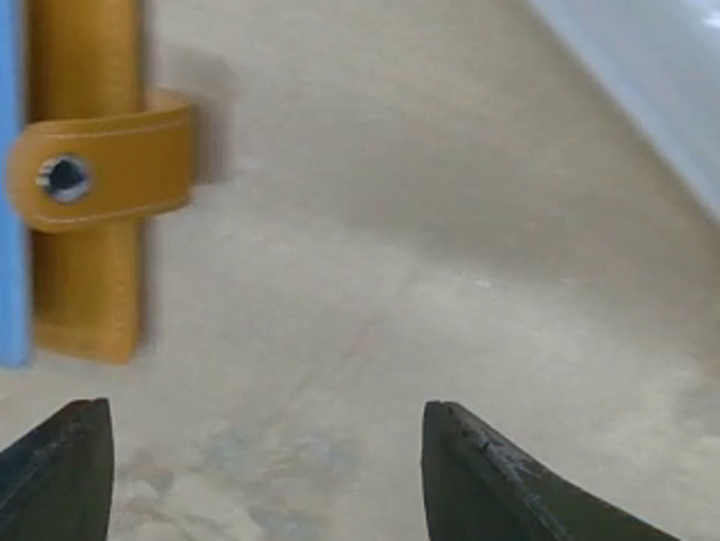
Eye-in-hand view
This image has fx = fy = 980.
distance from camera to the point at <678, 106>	15.2 cm
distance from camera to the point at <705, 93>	14.7 cm
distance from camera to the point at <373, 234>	20.7 cm
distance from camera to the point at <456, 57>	19.1 cm
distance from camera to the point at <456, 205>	20.1 cm
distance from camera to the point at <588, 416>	21.2 cm
